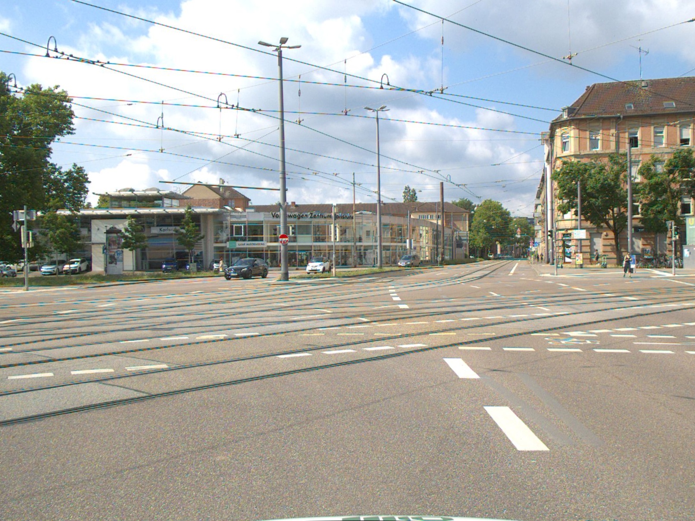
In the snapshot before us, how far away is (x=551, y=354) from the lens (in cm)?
1022

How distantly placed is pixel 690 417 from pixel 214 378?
5153 millimetres

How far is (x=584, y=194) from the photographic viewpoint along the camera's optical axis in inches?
2654

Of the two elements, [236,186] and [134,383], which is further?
[236,186]

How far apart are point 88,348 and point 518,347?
6.96 meters

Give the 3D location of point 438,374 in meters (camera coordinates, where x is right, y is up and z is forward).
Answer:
(1.13, -1.34, 8.71)

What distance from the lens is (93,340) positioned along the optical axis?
12.7 meters

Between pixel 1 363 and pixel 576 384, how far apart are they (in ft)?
25.4

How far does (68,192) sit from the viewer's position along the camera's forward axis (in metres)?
64.8

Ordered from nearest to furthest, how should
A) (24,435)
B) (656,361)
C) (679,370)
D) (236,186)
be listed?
1. (24,435)
2. (679,370)
3. (656,361)
4. (236,186)

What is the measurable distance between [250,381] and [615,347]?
6.01m

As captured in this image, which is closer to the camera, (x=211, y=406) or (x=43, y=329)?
(x=211, y=406)

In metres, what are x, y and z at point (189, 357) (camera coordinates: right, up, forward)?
(-2.29, -1.35, 10.25)

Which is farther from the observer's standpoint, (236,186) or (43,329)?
(236,186)

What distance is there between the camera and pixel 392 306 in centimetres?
1981

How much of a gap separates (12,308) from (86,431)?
18611 mm

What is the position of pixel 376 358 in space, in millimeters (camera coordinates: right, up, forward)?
(409, -1312, 9865)

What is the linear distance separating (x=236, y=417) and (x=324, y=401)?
3.21 ft

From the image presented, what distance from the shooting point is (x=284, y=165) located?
4248 centimetres

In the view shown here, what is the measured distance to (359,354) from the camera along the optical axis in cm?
1025

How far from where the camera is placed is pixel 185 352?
10837mm

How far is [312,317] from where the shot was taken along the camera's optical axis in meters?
16.7

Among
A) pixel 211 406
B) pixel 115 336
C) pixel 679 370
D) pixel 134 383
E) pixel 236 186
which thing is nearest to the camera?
pixel 211 406
